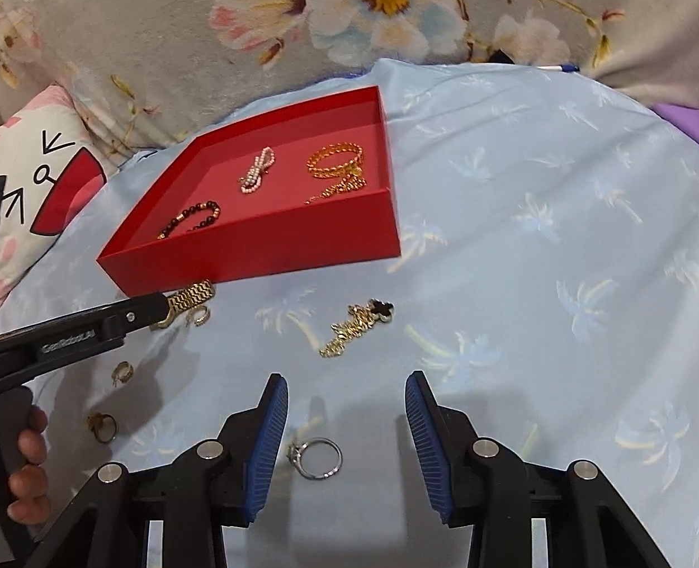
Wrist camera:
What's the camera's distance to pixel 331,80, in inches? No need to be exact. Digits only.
19
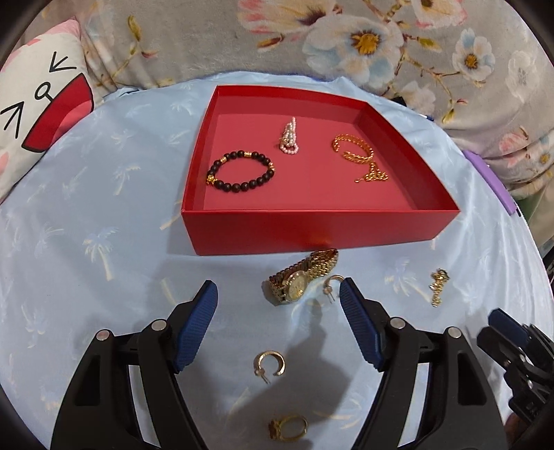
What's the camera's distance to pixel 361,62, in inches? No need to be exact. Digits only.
13
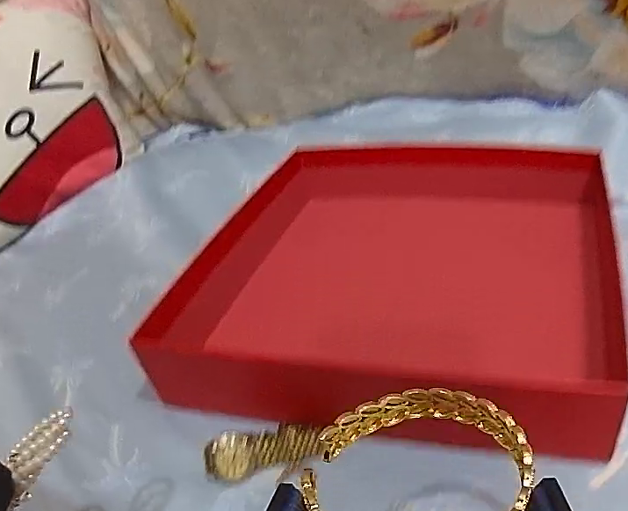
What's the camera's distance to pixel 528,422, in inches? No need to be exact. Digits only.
8
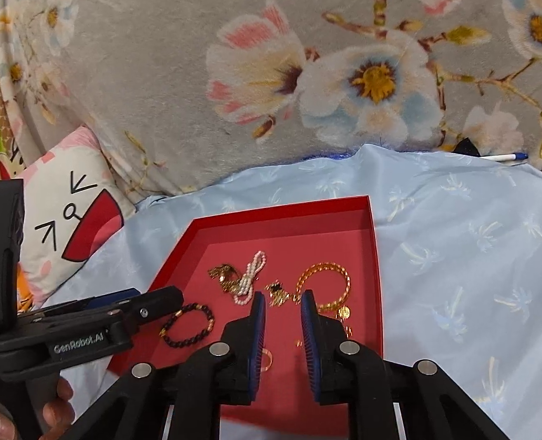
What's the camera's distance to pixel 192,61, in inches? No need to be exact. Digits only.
13
